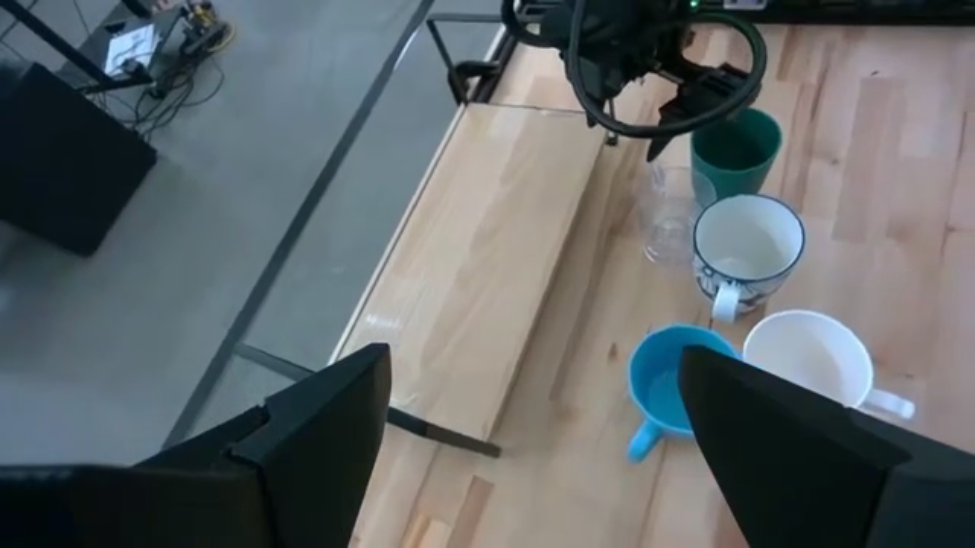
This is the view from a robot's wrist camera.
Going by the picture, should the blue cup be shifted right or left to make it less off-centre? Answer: left
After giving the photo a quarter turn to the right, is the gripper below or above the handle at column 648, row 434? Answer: above
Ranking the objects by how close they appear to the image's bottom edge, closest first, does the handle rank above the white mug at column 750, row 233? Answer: yes
